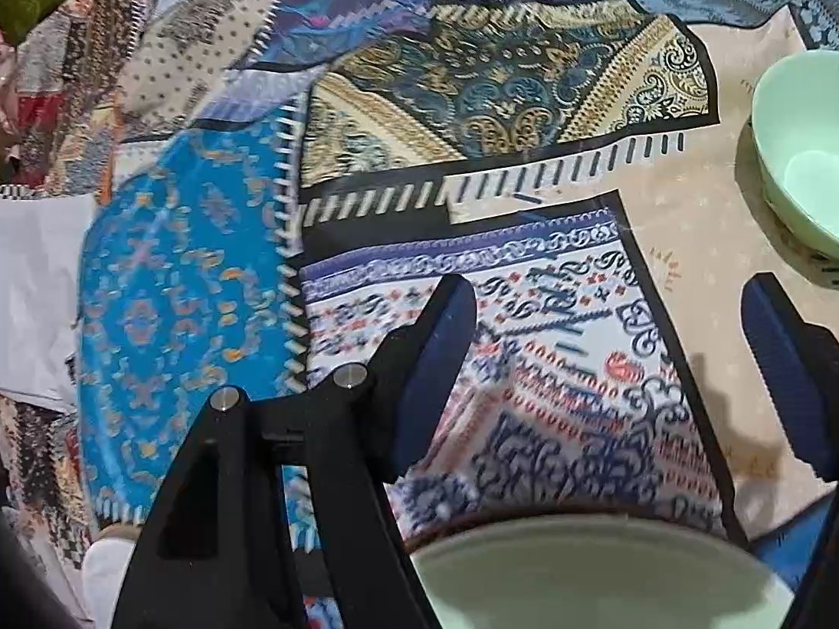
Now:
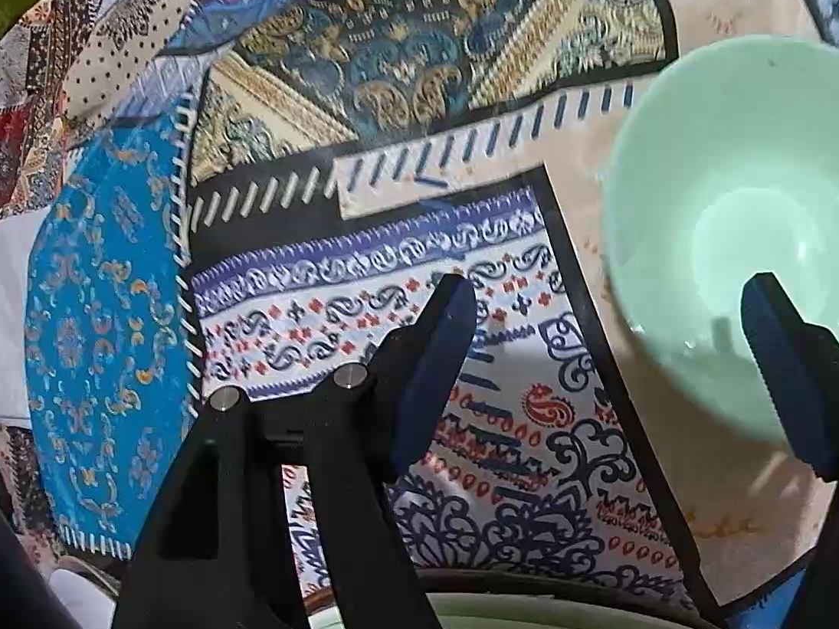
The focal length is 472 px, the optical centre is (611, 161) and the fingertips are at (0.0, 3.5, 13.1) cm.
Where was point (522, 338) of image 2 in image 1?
[603, 317]
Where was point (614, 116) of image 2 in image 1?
[671, 157]
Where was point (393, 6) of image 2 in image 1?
[481, 50]
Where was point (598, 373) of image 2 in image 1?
[663, 342]
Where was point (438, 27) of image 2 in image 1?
[531, 75]
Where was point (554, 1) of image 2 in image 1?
[625, 62]
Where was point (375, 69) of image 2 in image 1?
[480, 104]
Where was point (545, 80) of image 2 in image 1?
[617, 125]
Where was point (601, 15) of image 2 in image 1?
[661, 76]
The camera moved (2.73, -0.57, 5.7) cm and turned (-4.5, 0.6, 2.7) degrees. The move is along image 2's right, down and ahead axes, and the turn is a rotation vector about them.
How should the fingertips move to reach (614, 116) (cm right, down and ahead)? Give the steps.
Same point in image 1: (671, 157)
Lens distortion: small
Corrected for the turn = (671, 157) rotated by (4.5, -0.6, -2.7) degrees = (665, 117)
Parallax in x = 665 − 614 = 51 px
Pixels from centre = 665 − 611 = 54 px
Depth = (focal length × move right − pixels from centre × move ahead) / parallax = (472 × 2.73 − 54 × 5.7) / 51 = (1288.56 − 307.8) / 51 = 980.76 / 51 = 19.2 cm
Right of the camera = (x − centre x) × depth / focal length = (614 − 611) × 19.2 / 472 = 0.1 cm
Down from the camera = (y − centre y) × depth / focal length = (116 − 161) × 19.2 / 472 = -1.8 cm
Offset = (right, down, depth) − fingertips = (0.1, -1.8, 19.2) − (0.0, 3.5, 13.1) = (0.1, -5.3, 6.1) cm
Would the fingertips close on that exact spot? no
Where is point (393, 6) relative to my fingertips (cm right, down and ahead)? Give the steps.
Same point in image 1: (481, 50)
Lens distortion: too large to triangulate
Depth ≈ 19.3 cm
Right of the camera ≈ -10.1 cm
Down from the camera ≈ -7.2 cm
Offset = (right, down, depth) − fingertips = (-10.1, -7.2, 19.3) − (0.0, 3.5, 13.1) = (-10.1, -10.7, 6.2) cm
Would the fingertips close on that exact spot? no
